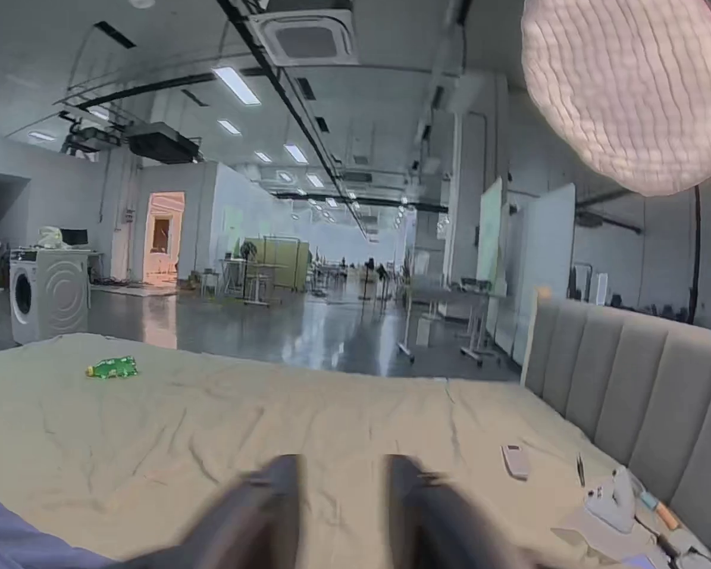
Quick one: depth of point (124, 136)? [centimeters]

571cm.

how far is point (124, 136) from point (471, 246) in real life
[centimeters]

748cm.

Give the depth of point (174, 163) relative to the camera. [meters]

7.07m.

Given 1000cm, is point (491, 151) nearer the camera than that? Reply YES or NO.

YES.

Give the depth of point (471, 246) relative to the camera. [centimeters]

603cm.

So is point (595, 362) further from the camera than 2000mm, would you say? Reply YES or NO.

NO.

